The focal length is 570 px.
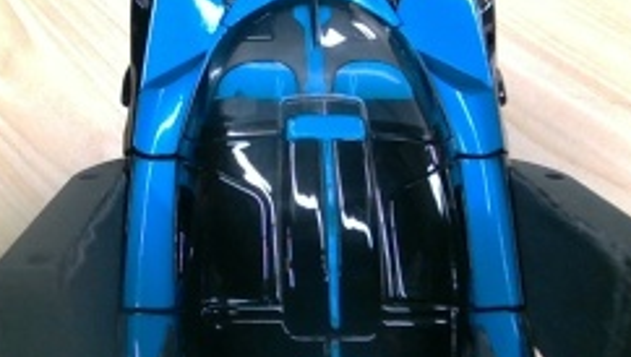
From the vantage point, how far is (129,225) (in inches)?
3.14

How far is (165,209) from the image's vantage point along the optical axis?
80mm

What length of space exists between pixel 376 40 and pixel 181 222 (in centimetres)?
4.1

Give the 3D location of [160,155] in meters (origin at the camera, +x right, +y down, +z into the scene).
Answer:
(-0.023, -0.003, 0.081)

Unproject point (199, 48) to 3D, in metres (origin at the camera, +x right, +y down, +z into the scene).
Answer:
(-0.018, -0.020, 0.086)

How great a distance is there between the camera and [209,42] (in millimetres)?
86

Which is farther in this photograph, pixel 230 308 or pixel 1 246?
pixel 1 246

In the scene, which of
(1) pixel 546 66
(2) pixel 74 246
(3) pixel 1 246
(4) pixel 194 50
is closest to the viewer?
(2) pixel 74 246

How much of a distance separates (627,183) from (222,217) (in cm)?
18.3

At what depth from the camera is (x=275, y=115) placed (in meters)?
0.08

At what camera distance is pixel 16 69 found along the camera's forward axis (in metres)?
0.24

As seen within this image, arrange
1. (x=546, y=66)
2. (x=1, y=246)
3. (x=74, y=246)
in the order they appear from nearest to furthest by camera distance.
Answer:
(x=74, y=246), (x=1, y=246), (x=546, y=66)

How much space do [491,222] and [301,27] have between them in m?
0.04

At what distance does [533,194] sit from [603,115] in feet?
0.54

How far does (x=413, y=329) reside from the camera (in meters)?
0.08

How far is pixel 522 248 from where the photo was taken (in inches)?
3.42

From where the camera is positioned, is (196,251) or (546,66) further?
(546,66)

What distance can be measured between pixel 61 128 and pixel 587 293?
206 millimetres

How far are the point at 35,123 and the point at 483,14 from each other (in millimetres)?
194

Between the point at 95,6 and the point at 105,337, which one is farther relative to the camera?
the point at 95,6

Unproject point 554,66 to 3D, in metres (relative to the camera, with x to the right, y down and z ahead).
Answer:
(0.096, -0.046, 0.239)

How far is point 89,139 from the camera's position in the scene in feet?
0.73

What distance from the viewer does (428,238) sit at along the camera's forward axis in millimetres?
82
